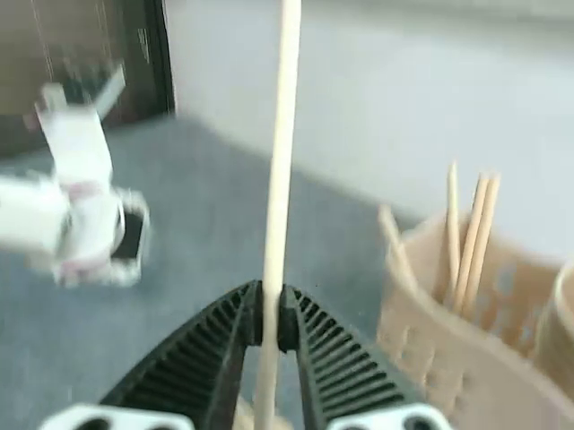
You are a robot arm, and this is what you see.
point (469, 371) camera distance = 17.4 cm
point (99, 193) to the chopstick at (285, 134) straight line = 15.3 cm
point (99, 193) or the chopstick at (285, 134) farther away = Point (99, 193)
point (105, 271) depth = 22.6 cm
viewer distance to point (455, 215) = 22.0 cm
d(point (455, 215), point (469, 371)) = 8.2 cm
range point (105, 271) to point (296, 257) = 24.1 cm
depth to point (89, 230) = 21.8 cm
